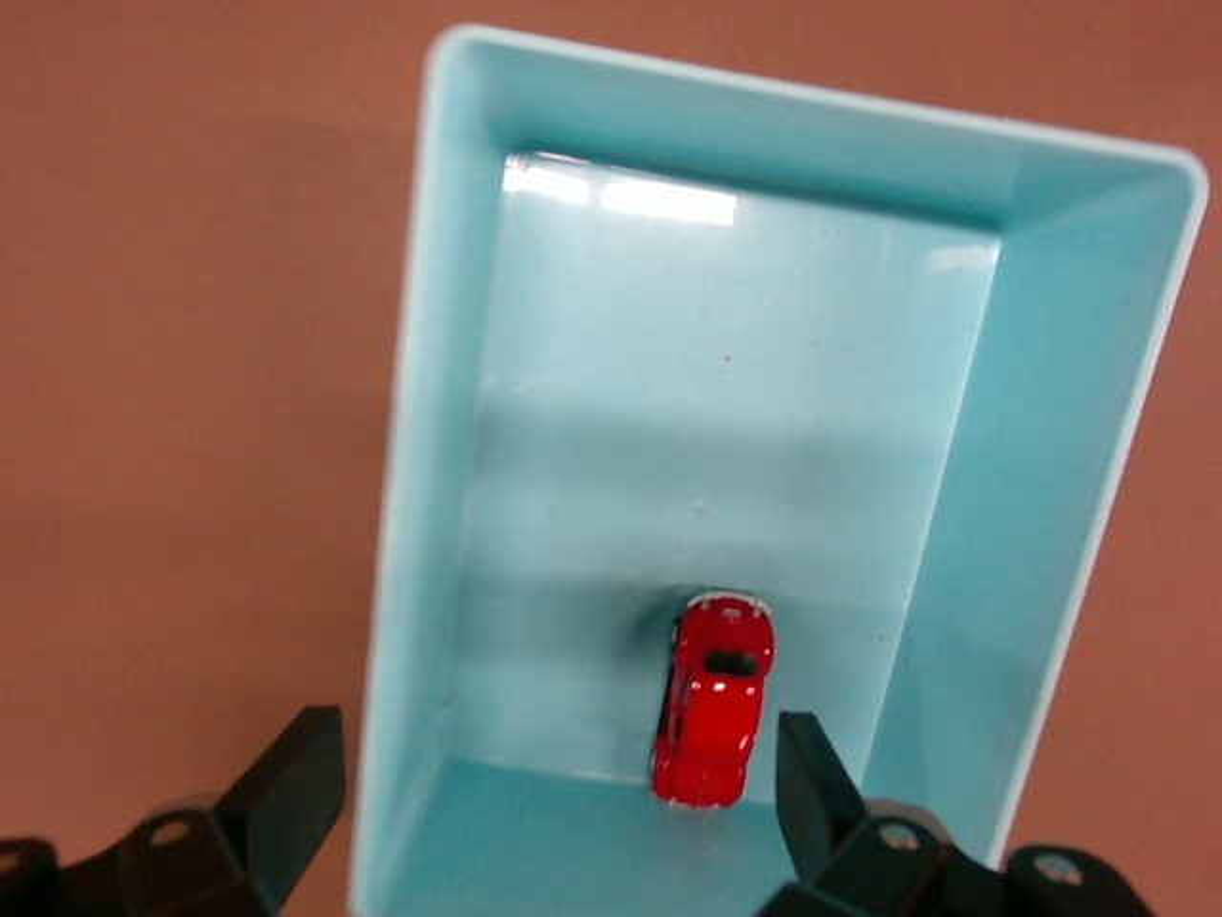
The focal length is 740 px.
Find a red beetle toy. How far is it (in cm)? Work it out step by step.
Pixel: (722, 631)
Edges: (698, 804), (731, 593)
Apparent size = sqrt((731 - 698)^2 + (804 - 593)^2) = 214 px
True size: about 10.1 cm
Depth = focal length * true size / apparent size = 740 * 10.1 / 214 = 34.9 cm
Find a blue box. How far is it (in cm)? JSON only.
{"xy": [804, 348], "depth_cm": 33.5}
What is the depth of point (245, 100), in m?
0.314
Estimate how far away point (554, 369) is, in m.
0.336
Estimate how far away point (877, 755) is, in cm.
36.7
